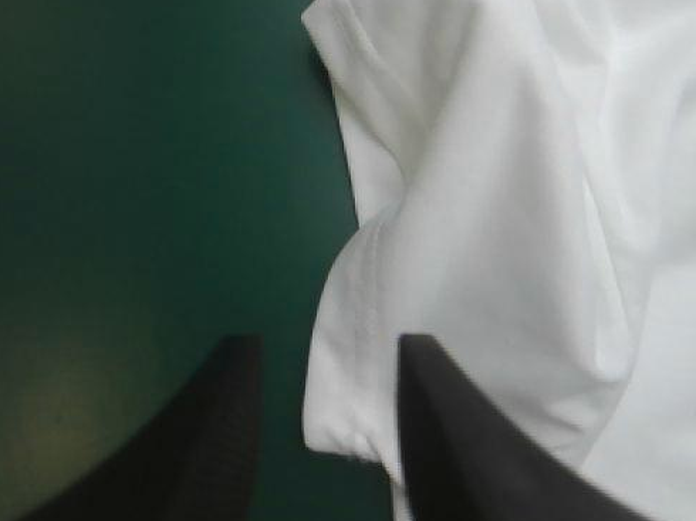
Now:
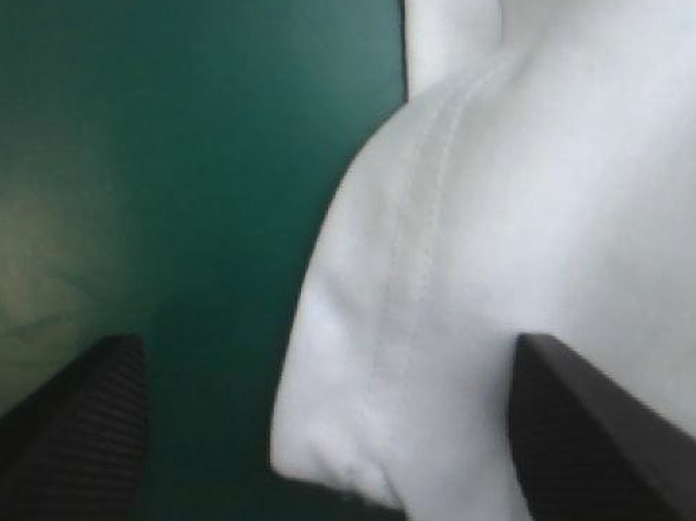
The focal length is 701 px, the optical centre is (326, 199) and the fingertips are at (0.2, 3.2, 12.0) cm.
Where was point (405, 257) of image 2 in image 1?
[362, 312]
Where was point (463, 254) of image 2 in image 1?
[390, 305]
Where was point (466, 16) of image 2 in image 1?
[383, 180]
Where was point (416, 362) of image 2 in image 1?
[376, 373]
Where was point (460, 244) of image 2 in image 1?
[388, 300]
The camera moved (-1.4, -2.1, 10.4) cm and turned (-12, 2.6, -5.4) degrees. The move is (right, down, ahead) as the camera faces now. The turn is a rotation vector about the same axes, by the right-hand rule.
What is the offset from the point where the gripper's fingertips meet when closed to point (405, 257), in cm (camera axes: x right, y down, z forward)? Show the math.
Match in image 1: (362, 312)
Lens distortion: small
With the camera's turn undone = (362, 312) rotated by (12, -2.6, 5.4) degrees = (326, 166)
Disparity in y = 166 - 257 = -91 px
Pixels from centre = 166 - 199 = -33 px
Depth = (focal length × move down - pixels from centre × move ahead) / disparity = (701 × (-2.1) - (-33) × 10.4) / (-91) = (-1472.1 - (-343.2)) / (-91) = -1128.9 / (-91) = 12.4 cm
Right of the camera = (x - centre x) × depth / focal length = (405 - 326) × 12.4 / 701 = 1.4 cm
Down from the camera = (y - centre y) × depth / focal length = (257 - 199) × 12.4 / 701 = 1.0 cm
From the fingertips = (right, down, depth) - fingertips = (1.4, 1.0, 12.4) - (0.2, 3.2, 12.0) = (1.2, -2.2, 0.4) cm
Is that point where the fingertips would close? no
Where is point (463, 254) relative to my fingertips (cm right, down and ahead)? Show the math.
Match in image 1: (390, 305)
Lens distortion: small
With the camera's turn undone = (390, 305) rotated by (12, -2.6, 5.4) degrees = (354, 161)
Disparity in x = 354 - 463 = -109 px
Pixels from centre = 354 - 326 = 28 px
Depth = (focal length × move right - pixels from centre × move ahead) / disparity = (701 × (-1.4) - 28 × 10.4) / (-109) = (-981.4 - 291.2) / (-109) = -1272.6 / (-109) = 11.7 cm
Right of the camera = (x - centre x) × depth / focal length = (463 - 326) × 11.7 / 701 = 2.3 cm
Down from the camera = (y - centre y) × depth / focal length = (254 - 199) × 11.7 / 701 = 0.9 cm
From the fingertips = (right, down, depth) - fingertips = (2.3, 0.9, 11.7) - (0.2, 3.2, 12.0) = (2.1, -2.3, -0.3) cm
Is that point where the fingertips would close? no
